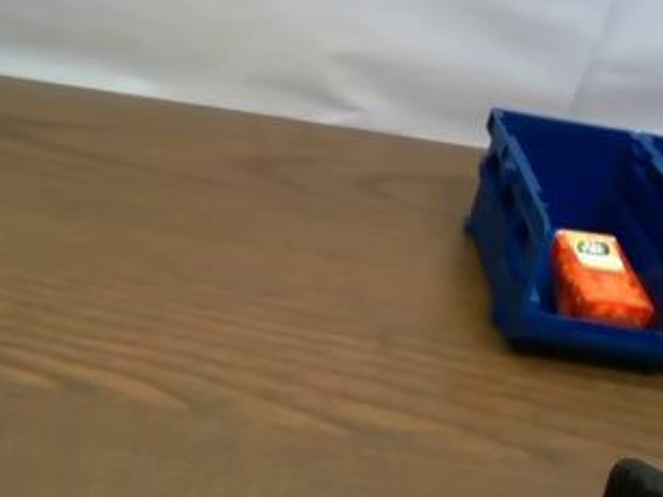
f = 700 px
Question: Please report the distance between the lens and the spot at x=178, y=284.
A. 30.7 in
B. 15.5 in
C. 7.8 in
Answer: B

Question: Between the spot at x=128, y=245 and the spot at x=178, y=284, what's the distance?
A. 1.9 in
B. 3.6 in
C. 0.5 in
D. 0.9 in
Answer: A

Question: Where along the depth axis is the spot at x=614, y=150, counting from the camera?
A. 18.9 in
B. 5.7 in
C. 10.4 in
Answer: A

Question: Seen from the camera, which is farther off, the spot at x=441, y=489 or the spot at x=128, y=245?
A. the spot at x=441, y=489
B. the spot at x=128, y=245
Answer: B

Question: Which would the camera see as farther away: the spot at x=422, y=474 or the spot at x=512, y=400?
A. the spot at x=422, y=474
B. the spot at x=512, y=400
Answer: B

